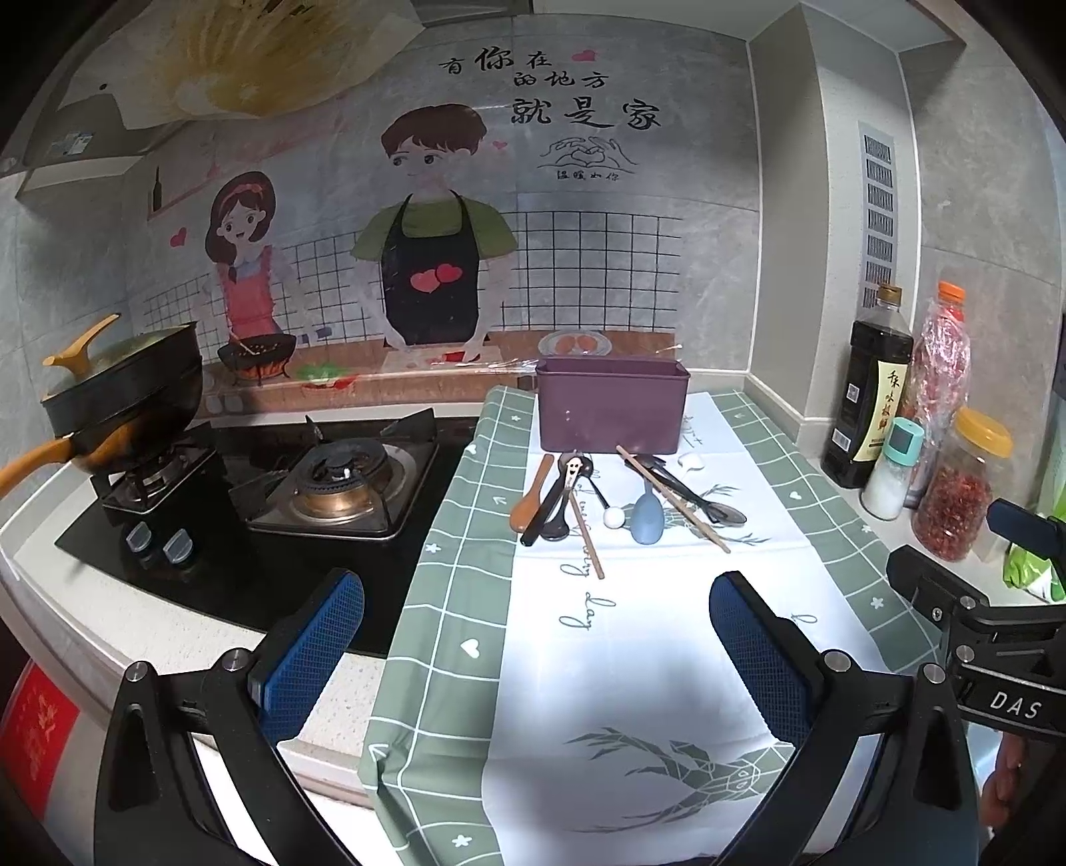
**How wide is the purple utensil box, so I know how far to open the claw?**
18.1 cm.

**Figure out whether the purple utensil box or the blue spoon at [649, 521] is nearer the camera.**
The blue spoon.

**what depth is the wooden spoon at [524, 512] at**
41.8 cm.

